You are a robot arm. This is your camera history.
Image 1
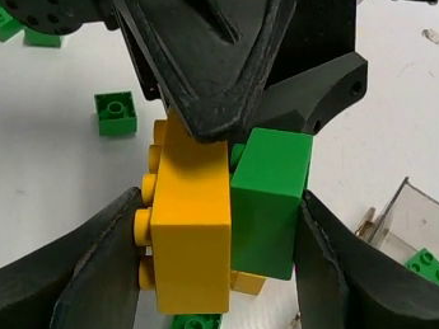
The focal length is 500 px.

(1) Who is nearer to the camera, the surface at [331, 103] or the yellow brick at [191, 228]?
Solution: The yellow brick at [191, 228]
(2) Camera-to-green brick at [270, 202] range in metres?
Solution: 0.128m
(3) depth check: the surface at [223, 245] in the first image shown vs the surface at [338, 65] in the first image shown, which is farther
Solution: The surface at [338, 65] in the first image shown
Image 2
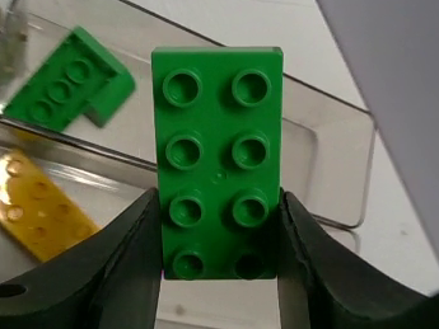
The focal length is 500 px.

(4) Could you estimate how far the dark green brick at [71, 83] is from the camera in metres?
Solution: 0.266m
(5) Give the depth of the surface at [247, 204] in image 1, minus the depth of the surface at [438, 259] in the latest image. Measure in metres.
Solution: -0.299m
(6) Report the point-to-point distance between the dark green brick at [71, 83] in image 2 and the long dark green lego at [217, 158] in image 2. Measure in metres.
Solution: 0.164m
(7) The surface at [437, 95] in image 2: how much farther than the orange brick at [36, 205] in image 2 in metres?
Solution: 0.092m
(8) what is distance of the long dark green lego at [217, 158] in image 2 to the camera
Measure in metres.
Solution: 0.128m
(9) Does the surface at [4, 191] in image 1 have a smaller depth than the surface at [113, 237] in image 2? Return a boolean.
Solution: False
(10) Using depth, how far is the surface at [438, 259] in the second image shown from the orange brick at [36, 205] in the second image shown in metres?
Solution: 0.337m
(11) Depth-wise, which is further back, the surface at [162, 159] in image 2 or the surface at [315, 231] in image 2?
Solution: The surface at [162, 159] in image 2
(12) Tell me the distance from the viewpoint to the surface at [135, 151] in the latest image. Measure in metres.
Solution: 0.310m
